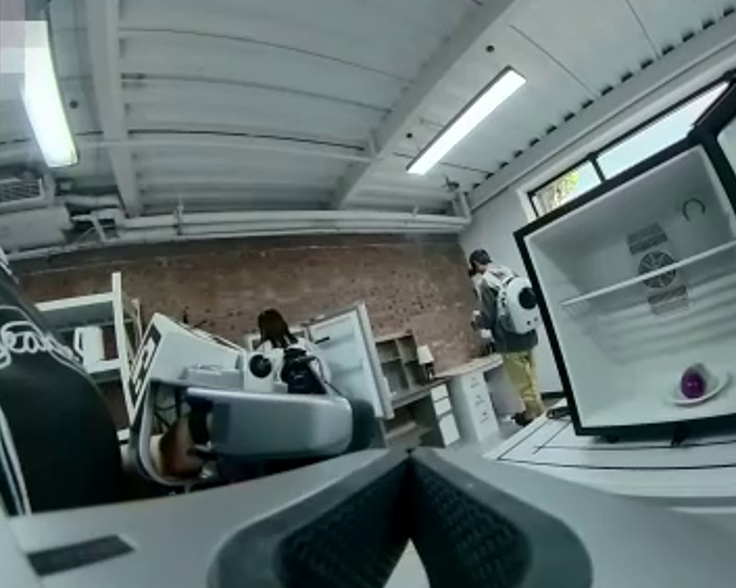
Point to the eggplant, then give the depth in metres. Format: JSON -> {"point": [695, 386], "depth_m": 0.4}
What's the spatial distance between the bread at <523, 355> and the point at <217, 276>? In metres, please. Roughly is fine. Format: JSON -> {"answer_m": null}
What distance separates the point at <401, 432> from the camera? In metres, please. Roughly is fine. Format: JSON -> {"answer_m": 3.0}
